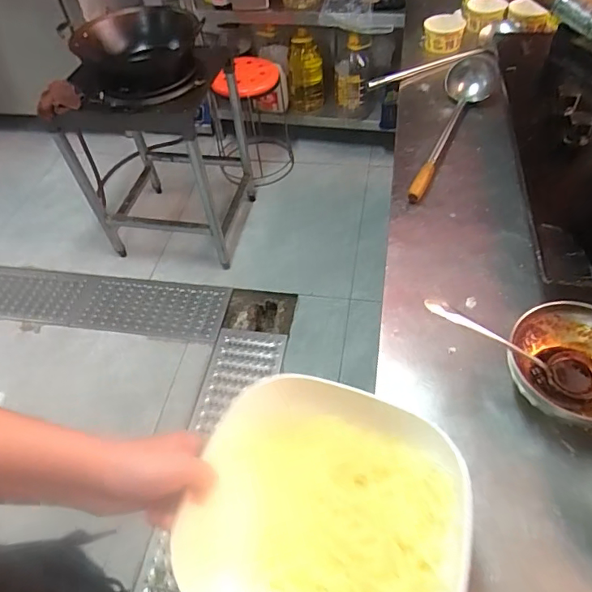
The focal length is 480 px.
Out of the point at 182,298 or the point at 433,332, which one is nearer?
the point at 433,332

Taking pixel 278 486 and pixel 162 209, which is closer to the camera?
pixel 278 486

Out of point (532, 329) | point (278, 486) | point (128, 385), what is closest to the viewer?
point (278, 486)

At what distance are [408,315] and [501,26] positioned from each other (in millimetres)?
912

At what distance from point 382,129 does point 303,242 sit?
0.719 m

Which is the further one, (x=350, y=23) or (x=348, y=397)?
(x=350, y=23)

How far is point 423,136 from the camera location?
3.512 ft

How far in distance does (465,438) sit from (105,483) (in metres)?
0.453

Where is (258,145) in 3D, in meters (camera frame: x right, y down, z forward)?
(-0.195, -0.778, 2.502)

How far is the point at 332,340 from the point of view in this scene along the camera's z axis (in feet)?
5.642

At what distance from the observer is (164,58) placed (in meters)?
1.495

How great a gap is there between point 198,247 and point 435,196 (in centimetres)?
132.0

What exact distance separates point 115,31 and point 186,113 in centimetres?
48.0

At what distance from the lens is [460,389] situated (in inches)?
26.90

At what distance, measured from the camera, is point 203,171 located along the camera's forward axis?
84.74 inches

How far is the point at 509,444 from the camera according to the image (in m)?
0.628

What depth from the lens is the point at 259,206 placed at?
2.173 metres

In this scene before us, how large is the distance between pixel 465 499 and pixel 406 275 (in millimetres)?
431

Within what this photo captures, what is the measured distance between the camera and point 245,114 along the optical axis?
2415 millimetres

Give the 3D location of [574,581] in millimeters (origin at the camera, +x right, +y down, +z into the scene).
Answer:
(304, 312, 529)

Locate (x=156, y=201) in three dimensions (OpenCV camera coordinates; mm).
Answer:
(-692, -467, 2392)

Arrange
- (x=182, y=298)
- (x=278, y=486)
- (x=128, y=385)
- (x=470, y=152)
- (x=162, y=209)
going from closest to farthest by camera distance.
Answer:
(x=278, y=486)
(x=470, y=152)
(x=128, y=385)
(x=182, y=298)
(x=162, y=209)

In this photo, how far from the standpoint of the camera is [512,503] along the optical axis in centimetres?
58.1
